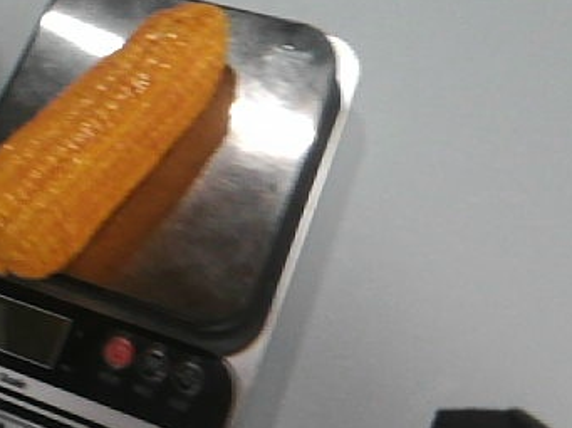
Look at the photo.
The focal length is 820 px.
Relative to the camera, pixel (448, 42) sits at a depth of 399 millimetres.
Relative to the camera, pixel (425, 370) sits at a depth of 331 millimetres.
Relative to the camera, pixel (411, 203) sits at a depth of 363 millimetres.
Relative to the camera, pixel (0, 160) sits at a depth of 292 millimetres.
Relative to the camera, pixel (458, 187) sits at a depth of 366 millimetres.
Relative to the camera, pixel (244, 37) sits at a depth of 360 millimetres.
The estimated depth of pixel (557, 67) from the camera is 391 millimetres.
The distance of pixel (458, 187) from pixel (0, 160) is about 191 millimetres.
